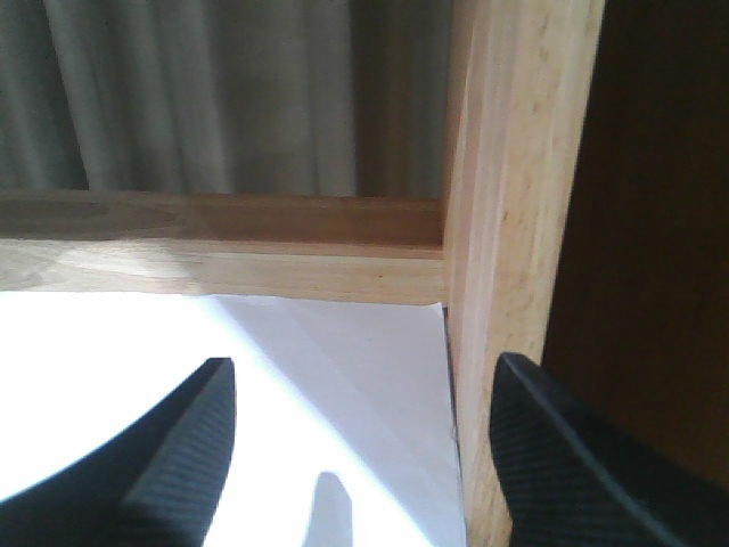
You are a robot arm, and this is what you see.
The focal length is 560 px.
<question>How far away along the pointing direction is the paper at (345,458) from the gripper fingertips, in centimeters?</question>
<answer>About 8.3 cm along the axis.</answer>
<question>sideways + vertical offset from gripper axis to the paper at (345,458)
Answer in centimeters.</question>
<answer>The gripper should go 0.6 cm left and 8.7 cm down.</answer>
